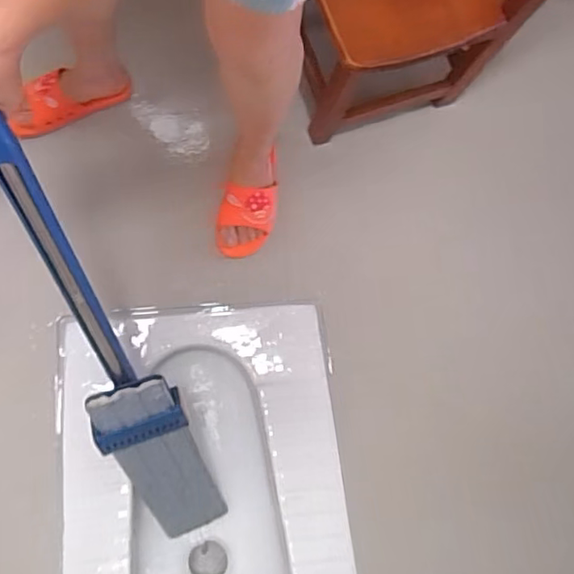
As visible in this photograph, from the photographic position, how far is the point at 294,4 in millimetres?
566

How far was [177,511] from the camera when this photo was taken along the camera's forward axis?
1016mm

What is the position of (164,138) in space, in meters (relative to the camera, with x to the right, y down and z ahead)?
(-0.240, -0.289, 1.076)

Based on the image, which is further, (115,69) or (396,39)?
(115,69)

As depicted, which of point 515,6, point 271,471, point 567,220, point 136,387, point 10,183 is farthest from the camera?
point 567,220

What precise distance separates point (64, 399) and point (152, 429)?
20.5cm

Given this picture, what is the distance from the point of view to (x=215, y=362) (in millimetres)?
1051

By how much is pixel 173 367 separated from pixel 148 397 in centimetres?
25.5

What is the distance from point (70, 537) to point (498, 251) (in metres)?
1.04

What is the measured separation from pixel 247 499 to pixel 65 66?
84.4 cm

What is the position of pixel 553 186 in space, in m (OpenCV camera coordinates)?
(0.607, -0.248, 1.429)

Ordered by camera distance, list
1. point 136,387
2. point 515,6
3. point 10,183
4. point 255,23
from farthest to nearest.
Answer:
1. point 515,6
2. point 136,387
3. point 255,23
4. point 10,183

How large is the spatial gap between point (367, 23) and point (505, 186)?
75.8 cm

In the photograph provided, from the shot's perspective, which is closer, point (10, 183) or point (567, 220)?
point (10, 183)

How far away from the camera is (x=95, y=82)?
1.01 m

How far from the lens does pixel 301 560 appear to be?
0.96 m

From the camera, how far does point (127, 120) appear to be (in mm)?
1167

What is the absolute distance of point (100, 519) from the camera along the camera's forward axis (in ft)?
3.04

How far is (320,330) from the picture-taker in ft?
3.39

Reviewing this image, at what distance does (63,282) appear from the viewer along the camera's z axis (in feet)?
2.11

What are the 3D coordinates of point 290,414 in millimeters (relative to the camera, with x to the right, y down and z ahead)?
(-4, 199, 1008)

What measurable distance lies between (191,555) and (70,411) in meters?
0.39

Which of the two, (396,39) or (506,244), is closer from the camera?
(396,39)
